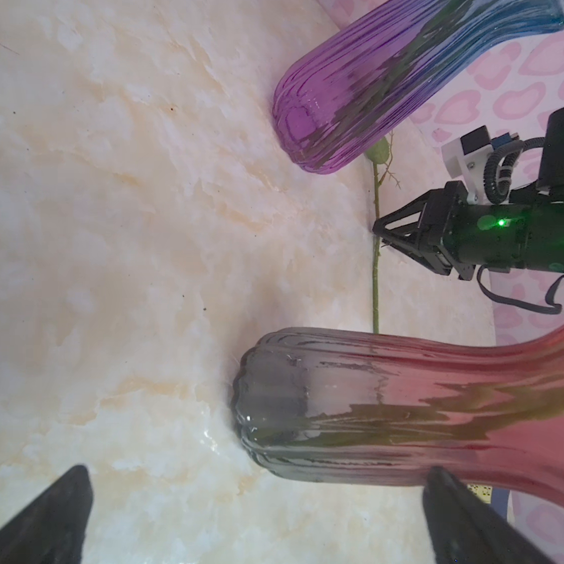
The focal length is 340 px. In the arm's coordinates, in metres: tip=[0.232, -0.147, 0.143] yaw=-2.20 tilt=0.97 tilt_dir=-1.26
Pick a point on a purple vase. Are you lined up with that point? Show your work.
Purple vase: pixel (385, 96)
Going straight down, the gripper lands at: (95, 440)
Error right in the image: about 0.175 m
Error up in the image: about 0.251 m
Image right, in the arm's axes = (cos(yaw), sin(yaw)) = (cos(-2.20), sin(-2.20)) = (-0.589, -0.808)
Image up, in the arm's axes = (-sin(yaw), cos(yaw)) = (0.808, -0.589)
Move = error right * image right + error up * image up = 0.175 * (-0.589, -0.808) + 0.251 * (0.808, -0.589) = (0.100, -0.289) m
New position = tip + move = (0.232, -0.147) + (0.100, -0.289) = (0.332, -0.436) m
Length of the move = sqrt(0.100^2 + (-0.289)^2) = 0.306 m
Lined up (within 0.02 m)? 0.306 >= 0.02, so no
